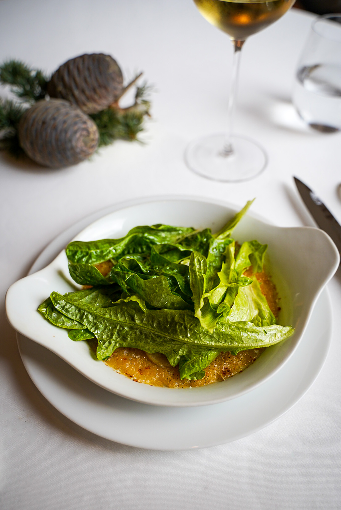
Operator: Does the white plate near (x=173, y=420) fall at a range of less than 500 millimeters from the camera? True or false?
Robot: true
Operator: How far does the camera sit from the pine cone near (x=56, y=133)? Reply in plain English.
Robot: The distance between the lens and the pine cone near (x=56, y=133) is 568 millimeters.
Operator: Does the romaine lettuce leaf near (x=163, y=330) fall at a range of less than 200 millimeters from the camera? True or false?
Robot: false
